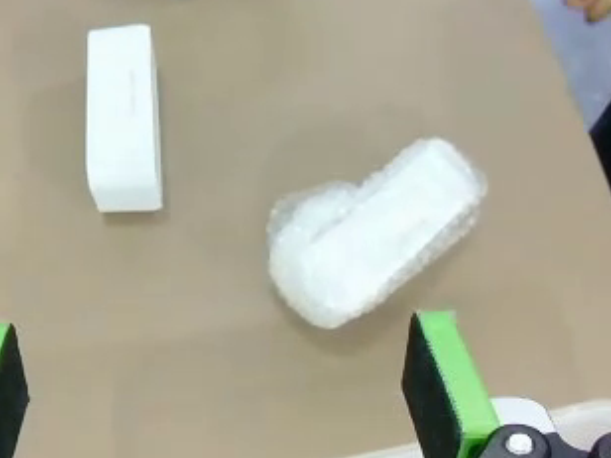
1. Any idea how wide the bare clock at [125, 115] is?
5 cm
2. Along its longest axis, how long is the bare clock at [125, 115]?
14 cm
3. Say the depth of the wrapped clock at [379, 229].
45 cm
